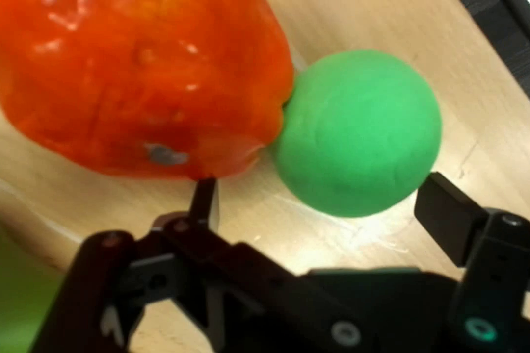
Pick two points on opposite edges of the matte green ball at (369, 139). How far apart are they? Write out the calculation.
Physical size ≈ 5.5 cm
Edges: (286, 106), (433, 164)
Size in pixels = √((433 - 286)² + (164 - 106)²) = 158 px
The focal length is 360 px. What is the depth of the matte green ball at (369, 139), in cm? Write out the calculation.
Depth = focal length · physical size / size in pixels = 360 · 5.5 / 158 = 12.5 cm
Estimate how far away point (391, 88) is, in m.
0.119
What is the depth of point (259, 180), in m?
0.164
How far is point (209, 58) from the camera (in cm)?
9.1
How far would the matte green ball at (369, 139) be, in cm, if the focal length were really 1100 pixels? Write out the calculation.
Depth = focal length · physical size / size in pixels = 1100 · 5.5 / 158 = 38.3 cm
